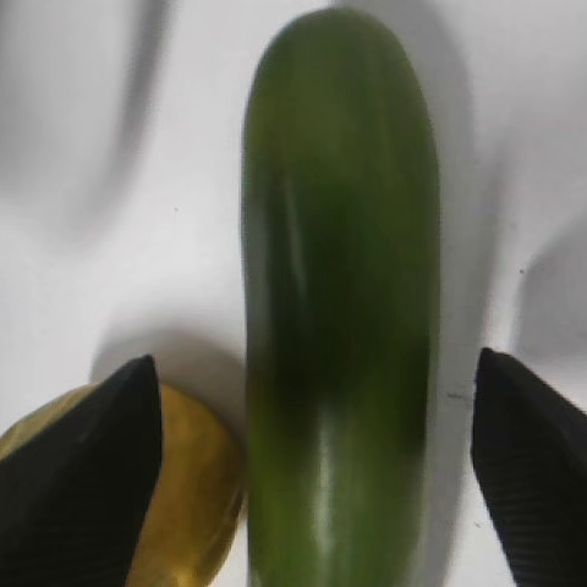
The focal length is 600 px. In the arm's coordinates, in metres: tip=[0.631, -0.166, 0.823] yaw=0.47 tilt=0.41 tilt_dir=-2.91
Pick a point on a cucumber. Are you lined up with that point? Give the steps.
Cucumber: at (343, 281)
Where the gripper would land: (315, 397)
Offset right in the image ≈ 0.006 m
Offset up in the image ≈ 0.026 m
Image right, in the arm's axes = (cos(yaw), sin(yaw)) = (cos(0.47), sin(0.47)) = (0.892, 0.453)
Image up, in the arm's axes = (-sin(yaw), cos(yaw)) = (-0.453, 0.892)
Move = offset right × image right + offset up × image up = 0.006 × (0.892, 0.453) + 0.026 × (-0.453, 0.892) = (-0.006, 0.026) m
New position = tip + move = (0.631, -0.166) + (-0.006, 0.026) = (0.625, -0.140) m
Length of the move = √((-0.006)² + 0.026²) = 0.027 m
Lined up (within 0.02 m)? 0.027 ≥ 0.02, so no
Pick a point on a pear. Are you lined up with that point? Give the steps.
Pear: at (190, 491)
Where the gripper would land: (315, 397)
Offset right in the image ≈ -0.033 m
Offset up in the image ≈ -0.034 m
Image right, in the arm's axes = (cos(yaw), sin(yaw)) = (cos(0.47), sin(0.47)) = (0.892, 0.453)
Image up, in the arm's axes = (-sin(yaw), cos(yaw)) = (-0.453, 0.892)
Move = offset right × image right + offset up × image up = -0.033 × (0.892, 0.453) + (-0.034) × (-0.453, 0.892) = (-0.014, -0.045) m
New position = tip + move = (0.631, -0.166) + (-0.014, -0.045) = (0.617, -0.211) m
Length of the move = √((-0.014)² + (-0.045)²) = 0.047 m
Lined up (within 0.02 m)? 0.047 ≥ 0.02, so no
